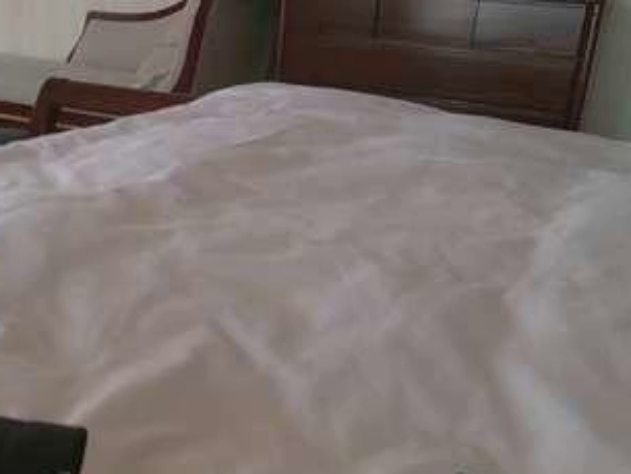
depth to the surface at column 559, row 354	0.52m
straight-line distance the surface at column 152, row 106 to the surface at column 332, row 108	0.56m
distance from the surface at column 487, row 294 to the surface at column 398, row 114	0.79m
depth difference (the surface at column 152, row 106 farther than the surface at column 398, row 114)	0.42m
